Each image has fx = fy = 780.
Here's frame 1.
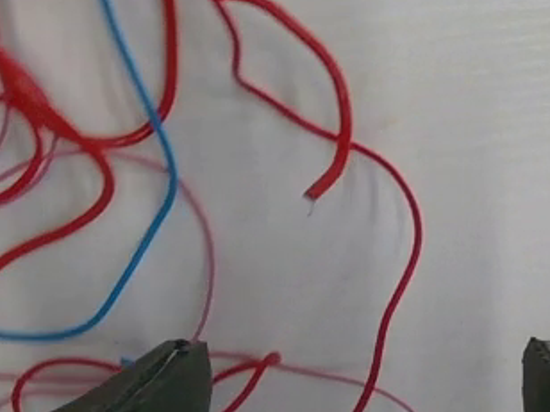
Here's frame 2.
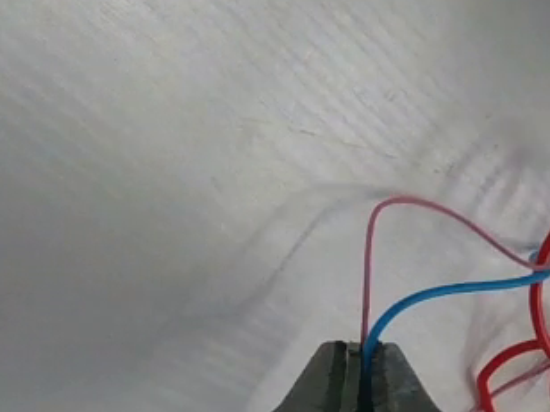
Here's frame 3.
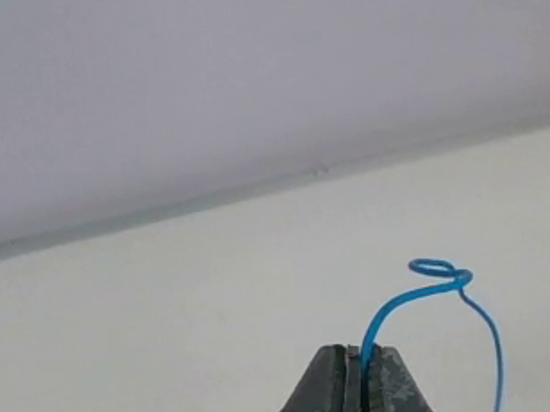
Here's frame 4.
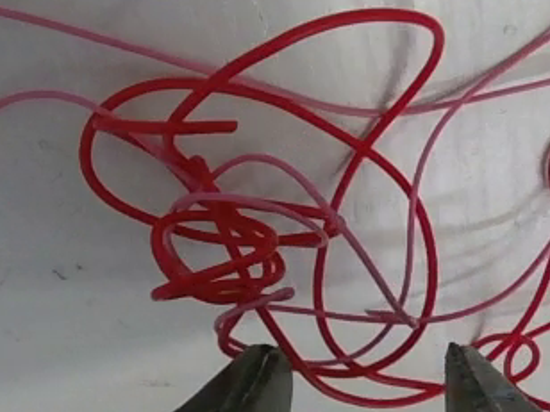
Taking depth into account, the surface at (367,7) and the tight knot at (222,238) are 2.0 inches apart.
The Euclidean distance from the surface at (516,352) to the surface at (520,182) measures 2.4 inches.
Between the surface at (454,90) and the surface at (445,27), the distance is 0.5 inches.
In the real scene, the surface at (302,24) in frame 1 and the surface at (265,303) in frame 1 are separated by 2.9 inches, point to point.
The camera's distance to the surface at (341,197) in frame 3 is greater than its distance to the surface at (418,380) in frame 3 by 4.2 inches.
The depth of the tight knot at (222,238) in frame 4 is 6.0 inches.
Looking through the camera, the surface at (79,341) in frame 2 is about 6.3 inches away.
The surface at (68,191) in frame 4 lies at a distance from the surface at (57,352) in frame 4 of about 1.7 inches.
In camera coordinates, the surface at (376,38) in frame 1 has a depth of 7.1 inches.
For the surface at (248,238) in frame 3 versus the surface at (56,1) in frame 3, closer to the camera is the surface at (56,1) in frame 3.
